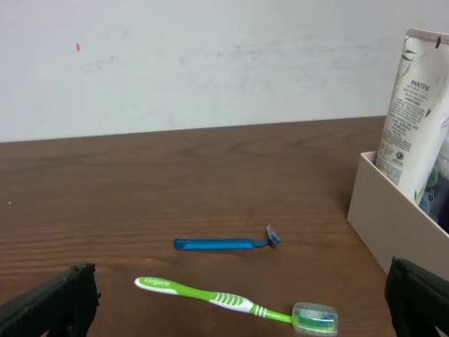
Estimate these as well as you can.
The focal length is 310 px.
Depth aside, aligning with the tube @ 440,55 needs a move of 16 cm right and 5 cm up.
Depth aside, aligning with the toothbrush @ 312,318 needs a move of 6 cm right and 15 cm down.
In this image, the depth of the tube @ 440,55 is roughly 24 cm.
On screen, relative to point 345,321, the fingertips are higher.
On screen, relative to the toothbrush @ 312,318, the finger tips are higher.
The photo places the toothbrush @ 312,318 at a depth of 25 cm.
